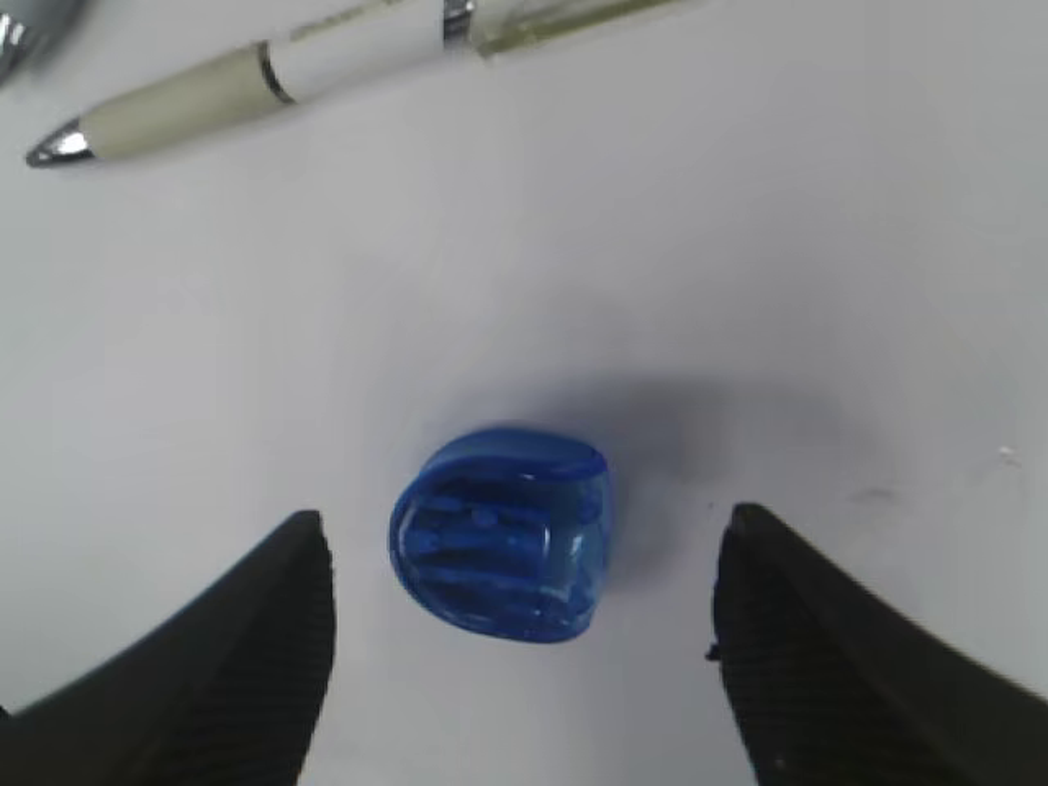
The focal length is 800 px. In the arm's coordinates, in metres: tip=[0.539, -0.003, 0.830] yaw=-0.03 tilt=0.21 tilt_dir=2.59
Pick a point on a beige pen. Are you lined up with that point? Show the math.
Beige pen: pixel (279, 74)
Where the gripper would land: (541, 460)
Gap right in the image ~ -0.051 m
Gap up in the image ~ 0.066 m
Image right, in the arm's axes = (cos(yaw), sin(yaw)) = (cos(-0.03), sin(-0.03)) = (1.000, -0.030)
Image up, in the arm's axes = (-sin(yaw), cos(yaw)) = (0.030, 1.000)
Move = gap right * image right + gap up * image up = -0.051 * (1.000, -0.030) + 0.066 * (0.030, 1.000) = (-0.049, 0.068) m
Goal = tip + move = (0.539, -0.003) + (-0.049, 0.068) = (0.490, 0.065) m
Length of the move = sqrt((-0.049)**2 + 0.068**2) = 0.084 m
Lined up (within 0.02 m)? 0.084 >= 0.02, so no
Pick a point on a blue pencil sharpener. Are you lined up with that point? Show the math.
Blue pencil sharpener: pixel (505, 537)
Where the gripper would land: (541, 460)
Gap right in the image ~ -0.007 m
Gap up in the image ~ -0.015 m
Image right, in the arm's axes = (cos(yaw), sin(yaw)) = (cos(-0.03), sin(-0.03)) = (1.000, -0.030)
Image up, in the arm's axes = (-sin(yaw), cos(yaw)) = (0.030, 1.000)
Move = gap right * image right + gap up * image up = -0.007 * (1.000, -0.030) + (-0.015) * (0.030, 1.000) = (-0.007, -0.015) m
Goal = tip + move = (0.539, -0.003) + (-0.007, -0.015) = (0.532, -0.018) m
Length of the move = sqrt((-0.007)**2 + (-0.015)**2) = 0.017 m
Lined up (within 0.02 m)? 0.017 < 0.02, so yes
